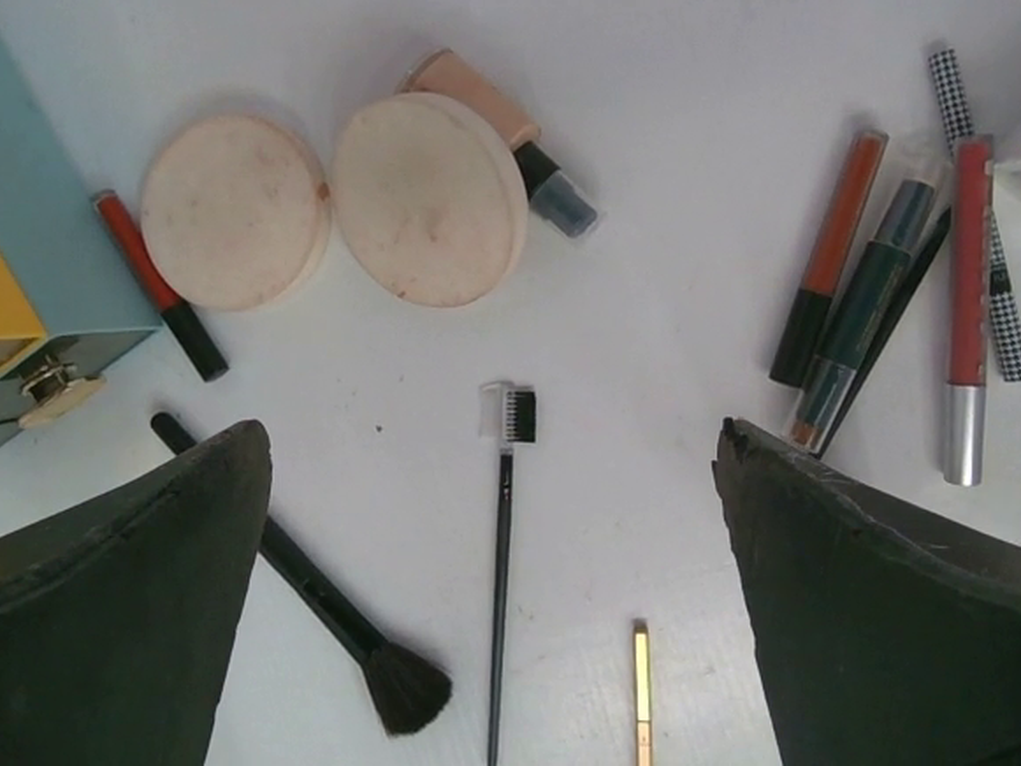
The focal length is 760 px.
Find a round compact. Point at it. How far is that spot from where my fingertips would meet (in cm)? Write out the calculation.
Where the fingertips would meet: pixel (491, 437), depth ~ 14.9 cm
Round compact: pixel (234, 220), depth ~ 34.0 cm
Ahead = object depth - fingertip depth = 34.0 - 14.9 = 19.1 cm
Right of the fingertips ~ -11.8 cm
Down from the fingertips ~ -7.5 cm
Straight-line distance = sqrt(ahead**2 + right**2 + down**2) = sqrt(19.1**2 + (-11.8)**2 + (-7.5)**2) = 23.7 cm
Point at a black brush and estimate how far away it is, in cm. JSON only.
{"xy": [410, 687], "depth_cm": 34.0}
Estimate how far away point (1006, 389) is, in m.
0.294
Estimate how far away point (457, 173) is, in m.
0.286
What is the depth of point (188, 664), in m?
0.109
